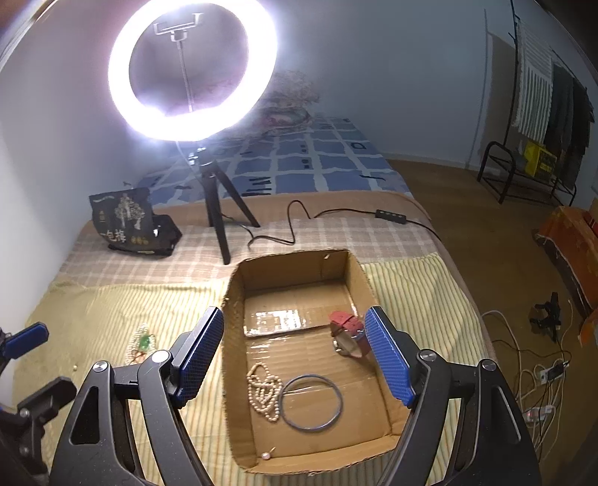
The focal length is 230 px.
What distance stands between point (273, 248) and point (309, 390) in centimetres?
25.4

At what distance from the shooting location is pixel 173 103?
9.98 inches

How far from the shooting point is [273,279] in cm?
33.1

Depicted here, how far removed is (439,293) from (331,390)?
22.4 cm

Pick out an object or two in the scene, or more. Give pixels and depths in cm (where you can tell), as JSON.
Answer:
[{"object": "blue-grey bangle", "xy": [312, 402]}, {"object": "shallow cardboard box", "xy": [232, 306], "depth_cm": 27.9}, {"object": "small pearl earring", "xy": [266, 456]}, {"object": "yellow striped cloth", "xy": [111, 310], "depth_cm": 31.3}, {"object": "red-strapped watch", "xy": [349, 332], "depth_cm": 22.7}, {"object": "pearl necklace", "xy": [263, 391]}]

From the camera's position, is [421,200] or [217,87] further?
[421,200]

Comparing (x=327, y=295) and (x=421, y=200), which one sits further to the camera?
(x=421, y=200)

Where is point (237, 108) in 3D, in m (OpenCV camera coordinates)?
(-0.081, -0.196, 0.273)

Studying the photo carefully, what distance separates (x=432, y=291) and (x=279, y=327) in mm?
241

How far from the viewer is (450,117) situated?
1.24m

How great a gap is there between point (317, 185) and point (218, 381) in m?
0.53

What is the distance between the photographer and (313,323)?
11.57 inches

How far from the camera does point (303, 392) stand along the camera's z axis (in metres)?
0.23

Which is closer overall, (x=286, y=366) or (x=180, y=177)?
(x=286, y=366)

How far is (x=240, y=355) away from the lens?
0.25 m

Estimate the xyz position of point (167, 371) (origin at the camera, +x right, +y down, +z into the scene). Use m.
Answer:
(-0.047, 0.045, 0.066)

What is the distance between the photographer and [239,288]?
12.29 inches

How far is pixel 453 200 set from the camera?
1151 millimetres
